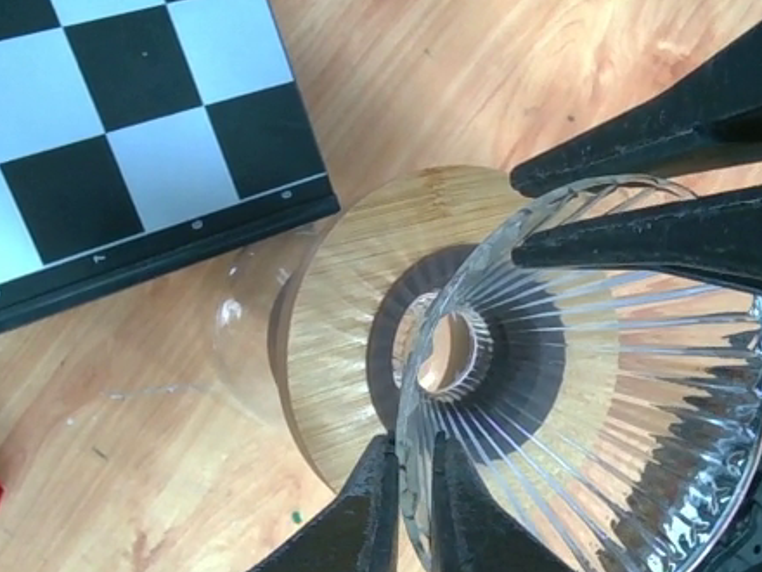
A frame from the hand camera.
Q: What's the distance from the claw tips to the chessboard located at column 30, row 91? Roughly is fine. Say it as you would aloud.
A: Nineteen centimetres.
